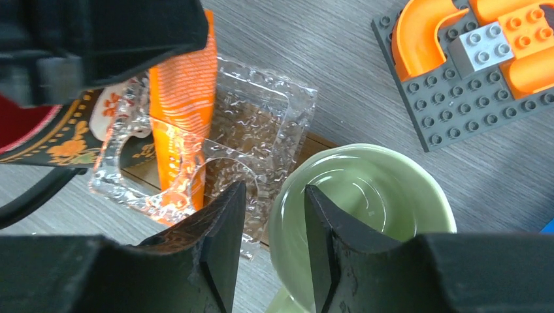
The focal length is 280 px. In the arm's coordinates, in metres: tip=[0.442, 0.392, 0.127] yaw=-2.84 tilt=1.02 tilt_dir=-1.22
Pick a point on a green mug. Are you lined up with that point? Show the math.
Green mug: at (377, 185)
Where the gripper would land if lowered straight down: (274, 189)
Error right in the picture ≈ 0.069 m
Error up in the picture ≈ 0.004 m
Picture right, in the arm's axes = (cos(yaw), sin(yaw)) = (cos(-2.84), sin(-2.84)) = (-0.955, -0.297)
Picture up, in the arm's axes = (-sin(yaw), cos(yaw)) = (0.297, -0.955)
Move = error right × picture right + error up × picture up = 0.069 × (-0.955, -0.297) + 0.004 × (0.297, -0.955) = (-0.065, -0.024) m
Target = tip + move = (0.442, 0.392) + (-0.065, -0.024) = (0.377, 0.368) m
Distance to move = √((-0.065)² + (-0.024)²) = 0.069 m
Lined up (within 0.02 m)? 0.069 ≥ 0.02, so no
